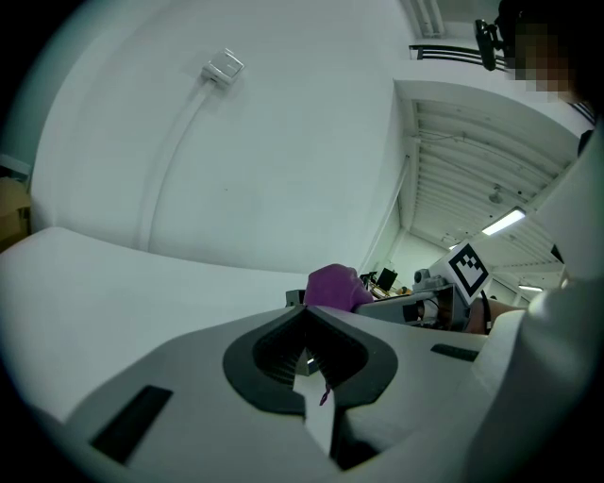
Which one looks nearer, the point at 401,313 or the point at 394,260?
the point at 401,313

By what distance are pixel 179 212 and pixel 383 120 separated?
1.41 meters

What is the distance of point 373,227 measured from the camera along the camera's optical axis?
1625 mm

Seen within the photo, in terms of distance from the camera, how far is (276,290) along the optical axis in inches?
15.45

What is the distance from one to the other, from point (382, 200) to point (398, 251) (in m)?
4.30

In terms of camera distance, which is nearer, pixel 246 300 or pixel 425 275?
pixel 425 275

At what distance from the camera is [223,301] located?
0.25m

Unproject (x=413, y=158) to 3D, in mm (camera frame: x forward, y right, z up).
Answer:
(1626, 1634, 1228)

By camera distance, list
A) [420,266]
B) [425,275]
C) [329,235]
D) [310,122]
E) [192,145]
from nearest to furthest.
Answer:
[425,275], [192,145], [310,122], [329,235], [420,266]

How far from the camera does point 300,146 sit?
0.48m

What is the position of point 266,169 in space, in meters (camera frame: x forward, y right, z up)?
(0.437, -0.124, 0.241)

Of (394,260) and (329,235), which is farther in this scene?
(394,260)

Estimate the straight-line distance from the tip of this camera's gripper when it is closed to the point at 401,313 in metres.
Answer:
0.11

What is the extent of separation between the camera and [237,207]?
0.42 meters

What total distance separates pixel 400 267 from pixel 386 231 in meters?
2.47

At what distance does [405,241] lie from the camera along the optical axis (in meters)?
4.71

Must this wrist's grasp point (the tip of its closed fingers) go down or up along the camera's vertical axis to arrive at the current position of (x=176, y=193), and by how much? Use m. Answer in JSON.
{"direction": "up", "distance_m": 0.176}

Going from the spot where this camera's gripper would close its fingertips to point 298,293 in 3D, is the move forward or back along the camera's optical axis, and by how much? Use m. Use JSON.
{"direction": "forward", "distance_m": 0.093}

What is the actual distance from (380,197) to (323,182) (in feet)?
3.52

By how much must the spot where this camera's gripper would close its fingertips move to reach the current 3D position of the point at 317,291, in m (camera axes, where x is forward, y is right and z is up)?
(0.065, 0.010, -0.011)

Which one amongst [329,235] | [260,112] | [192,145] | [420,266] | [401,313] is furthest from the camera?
[420,266]

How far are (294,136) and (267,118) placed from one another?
0.404 feet

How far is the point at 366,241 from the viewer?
5.334ft

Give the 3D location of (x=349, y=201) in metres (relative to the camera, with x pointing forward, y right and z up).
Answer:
(0.925, 0.313, 0.273)

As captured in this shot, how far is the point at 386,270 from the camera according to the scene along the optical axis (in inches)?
141.52

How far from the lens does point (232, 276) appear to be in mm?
351

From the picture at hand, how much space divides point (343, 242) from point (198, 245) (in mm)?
980
